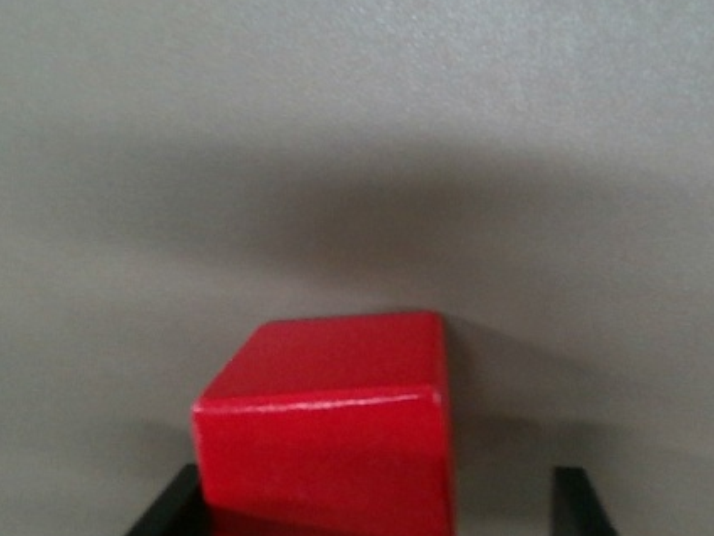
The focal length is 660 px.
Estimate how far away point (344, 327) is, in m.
0.16
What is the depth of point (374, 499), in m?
0.13
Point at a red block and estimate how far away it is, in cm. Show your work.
Position in the image: (322, 427)
Opposite edges: (200, 470), (449, 457)
Apparent size = sqrt((449 - 200)^2 + (470 - 457)^2) = 249 px
Actual size: about 4.9 cm
Depth = focal length * actual size / apparent size = 660 * 4.9 / 249 = 13.0 cm
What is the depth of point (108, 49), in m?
0.16
